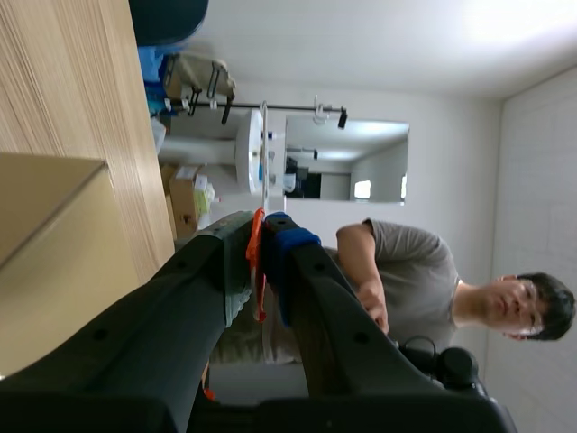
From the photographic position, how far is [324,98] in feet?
7.782

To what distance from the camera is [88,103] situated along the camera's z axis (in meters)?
0.334

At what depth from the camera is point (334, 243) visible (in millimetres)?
2440

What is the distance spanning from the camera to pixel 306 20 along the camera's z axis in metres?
1.553

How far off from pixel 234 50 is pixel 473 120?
1620mm

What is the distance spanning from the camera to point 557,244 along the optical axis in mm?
1855

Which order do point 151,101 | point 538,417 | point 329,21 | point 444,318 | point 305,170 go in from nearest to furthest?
point 444,318, point 329,21, point 151,101, point 538,417, point 305,170

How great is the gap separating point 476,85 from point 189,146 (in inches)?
70.87

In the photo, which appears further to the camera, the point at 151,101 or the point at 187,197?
the point at 187,197

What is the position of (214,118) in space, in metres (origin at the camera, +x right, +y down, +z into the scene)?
(-0.524, -0.627, 2.310)

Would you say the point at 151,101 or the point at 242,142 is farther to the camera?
the point at 242,142

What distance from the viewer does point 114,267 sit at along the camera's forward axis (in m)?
0.184

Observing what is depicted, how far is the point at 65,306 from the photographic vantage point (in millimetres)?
143

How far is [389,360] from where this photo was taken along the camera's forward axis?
0.061 meters

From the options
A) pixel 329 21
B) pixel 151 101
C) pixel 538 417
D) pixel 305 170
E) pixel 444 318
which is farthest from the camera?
pixel 305 170

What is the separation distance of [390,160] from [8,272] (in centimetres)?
260.6

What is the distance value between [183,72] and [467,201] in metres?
1.987

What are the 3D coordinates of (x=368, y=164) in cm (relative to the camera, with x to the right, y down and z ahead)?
(54.9, -36.7, 261.1)

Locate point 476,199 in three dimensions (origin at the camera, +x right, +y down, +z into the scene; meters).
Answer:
(1.239, -0.099, 2.381)

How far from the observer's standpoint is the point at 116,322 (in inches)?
2.57

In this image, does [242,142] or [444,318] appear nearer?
[444,318]

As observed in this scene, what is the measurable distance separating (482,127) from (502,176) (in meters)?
0.352

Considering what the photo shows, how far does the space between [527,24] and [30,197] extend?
1.905m
